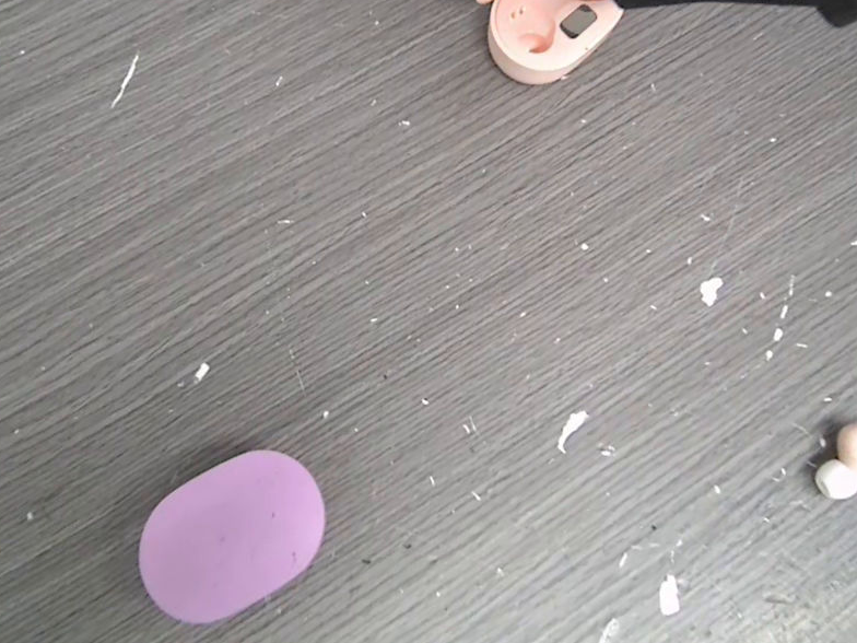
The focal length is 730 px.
To tow the lilac-purple case seen at (235, 529) closer to the centre of the photo, which side of it should the rope be tied to, right or left? Return JSON.
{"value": "right"}

If each half of the frame held a separate inventory, which half's inventory, left or right, would contain the lilac-purple case seen at (235, 529)? Return JSON.
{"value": "left"}

